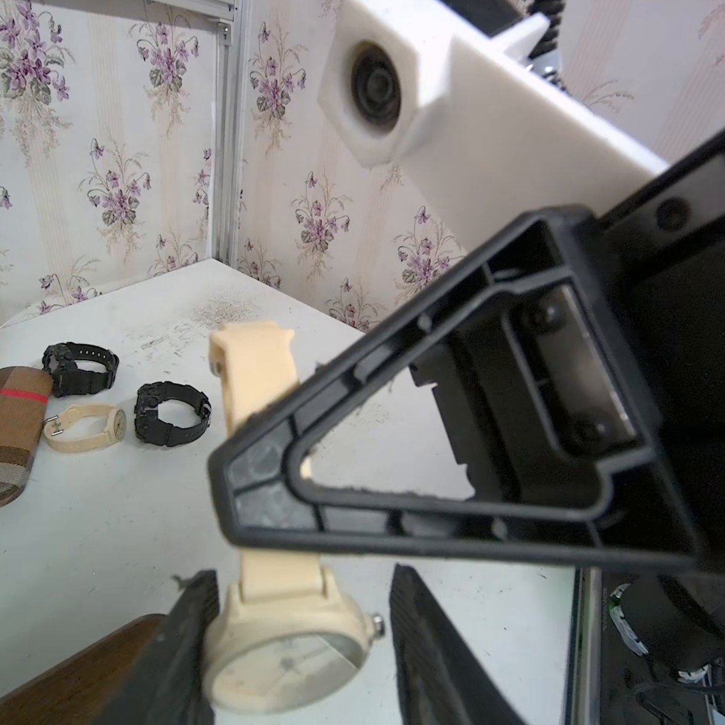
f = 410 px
<question>If the camera's view of one object were obstructed by the other after lining them up, which would be doing the obstructing, the black watch seen at (75, 381) or the cream watch seen at (292, 635)?</question>
<answer>The cream watch.</answer>
<question>Measuring sideways from the black watch seen at (75, 381), which edge of the frame, left or right, could a ruler reach only in the longest distance?</question>
<answer>Right.</answer>
<question>If the cream watch seen at (292, 635) tows the black watch seen at (75, 381) behind it, which way is the pair heading in the image, right or left?</question>
<answer>Right.</answer>
<question>If a portrait-mode effect kept the foreground crisp and blurred the background, which of the black watch seen at (75, 381) or the cream watch seen at (292, 635) would end up blurrier?</question>
<answer>The black watch.</answer>
